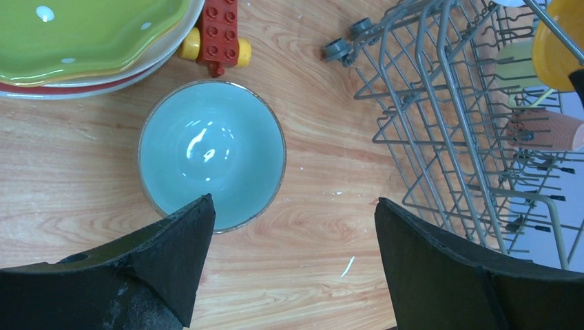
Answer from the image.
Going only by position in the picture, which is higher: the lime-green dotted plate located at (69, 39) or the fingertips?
The lime-green dotted plate located at (69, 39)
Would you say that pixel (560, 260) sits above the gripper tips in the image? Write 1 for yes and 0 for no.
0
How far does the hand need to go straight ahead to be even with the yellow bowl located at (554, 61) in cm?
21.5 centimeters
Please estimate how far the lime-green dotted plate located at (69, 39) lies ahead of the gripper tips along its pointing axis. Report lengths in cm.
8.4 centimeters
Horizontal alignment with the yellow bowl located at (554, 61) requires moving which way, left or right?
Right
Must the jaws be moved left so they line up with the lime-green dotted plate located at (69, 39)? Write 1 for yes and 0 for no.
1
